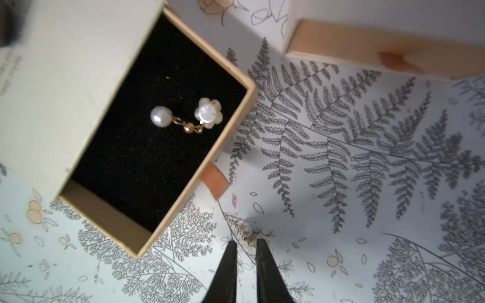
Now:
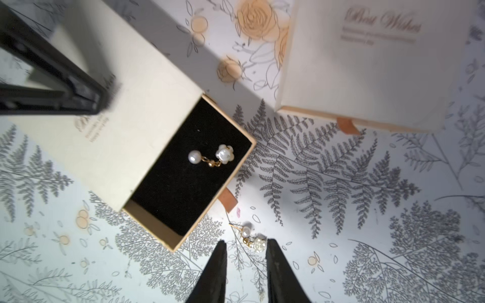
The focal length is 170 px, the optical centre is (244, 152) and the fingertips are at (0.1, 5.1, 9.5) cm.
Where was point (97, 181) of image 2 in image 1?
[16, 156]
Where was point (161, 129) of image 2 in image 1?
[104, 70]
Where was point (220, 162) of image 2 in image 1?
[202, 126]
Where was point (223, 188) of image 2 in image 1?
[206, 163]
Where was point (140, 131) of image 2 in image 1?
[72, 76]
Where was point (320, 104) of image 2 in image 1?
[354, 17]
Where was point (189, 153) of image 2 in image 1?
[152, 110]
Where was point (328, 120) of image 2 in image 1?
[359, 66]
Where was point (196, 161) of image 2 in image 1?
[163, 123]
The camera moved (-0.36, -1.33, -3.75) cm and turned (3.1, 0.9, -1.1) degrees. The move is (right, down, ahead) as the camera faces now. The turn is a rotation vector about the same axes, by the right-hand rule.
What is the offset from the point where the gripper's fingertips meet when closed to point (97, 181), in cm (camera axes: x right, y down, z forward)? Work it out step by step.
Same point in image 1: (16, 156)
Lens distortion: small
With the camera's turn undone = (16, 156) rotated by (-3.1, -0.9, 1.1) degrees = (8, 161)
Disparity in x = 8 - 97 = -89 px
Pixels from centre = 8 - 244 = -236 px
Depth = (focal length × move right - pixels from centre × move ahead) / disparity = (170 × (-0.36) - (-236) × (-3.75)) / (-89) = (-61.2 - 885) / (-89) = -946.2 / (-89) = 10.6 cm
Right of the camera = (x - centre x) × depth / focal length = (97 - 244) × 10.6 / 170 = -9.2 cm
Down from the camera = (y - centre y) × depth / focal length = (181 - 152) × 10.6 / 170 = 1.8 cm
From the fingertips = (right, down, depth) - fingertips = (-9.2, 1.8, 10.6) - (0.1, 5.1, 9.5) = (-9.3, -3.3, 1.1) cm
Between the fingers? no
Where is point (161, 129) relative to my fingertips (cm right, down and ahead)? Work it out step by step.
Same point in image 1: (104, 70)
Lens distortion: small
With the camera's turn undone = (104, 70) rotated by (-3.1, -0.9, 1.1) degrees = (105, 77)
Disparity in x = 105 - 161 = -56 px
Pixels from centre = 105 - 244 = -139 px
Depth = (focal length × move right - pixels from centre × move ahead) / disparity = (170 × (-0.36) - (-139) × (-3.75)) / (-56) = (-61.2 - 521.25) / (-56) = -582.45 / (-56) = 10.4 cm
Right of the camera = (x - centre x) × depth / focal length = (161 - 244) × 10.4 / 170 = -5.1 cm
Down from the camera = (y - centre y) × depth / focal length = (129 - 152) × 10.4 / 170 = -1.4 cm
From the fingertips = (right, down, depth) - fingertips = (-5.1, -1.4, 10.4) - (0.1, 5.1, 9.5) = (-5.2, -6.5, 0.9) cm
Between the fingers? no
